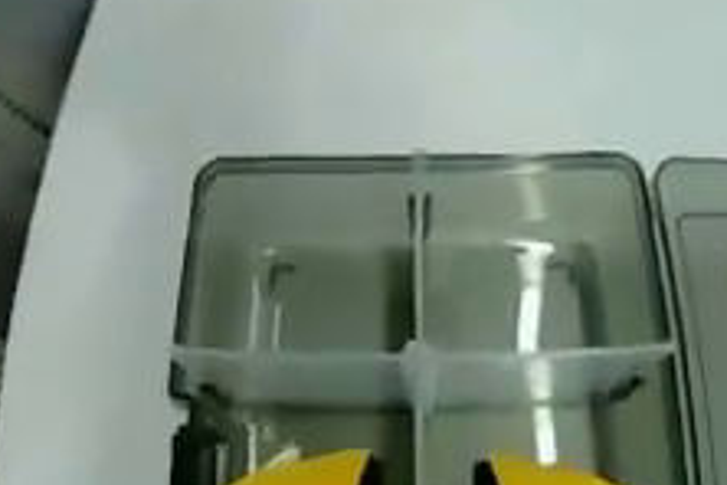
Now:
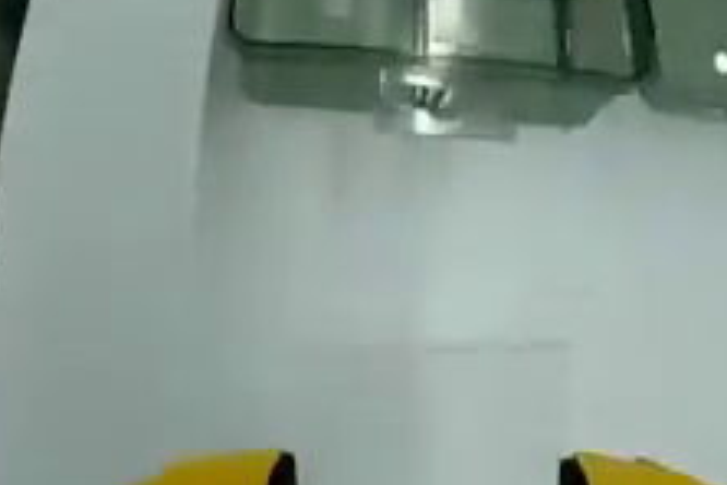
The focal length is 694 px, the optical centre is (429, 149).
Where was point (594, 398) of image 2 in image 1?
out of view
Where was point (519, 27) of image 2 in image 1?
out of view
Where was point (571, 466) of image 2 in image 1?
on the gripper
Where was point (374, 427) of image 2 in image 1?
out of view
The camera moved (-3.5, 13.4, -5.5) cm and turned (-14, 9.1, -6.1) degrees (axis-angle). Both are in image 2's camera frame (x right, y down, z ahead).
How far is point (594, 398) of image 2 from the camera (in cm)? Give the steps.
In image 1: out of view, so can't triangulate
Depth ≈ 20.6 cm
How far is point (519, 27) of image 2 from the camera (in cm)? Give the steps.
In image 1: out of view, so can't triangulate
Depth ≈ 23.7 cm
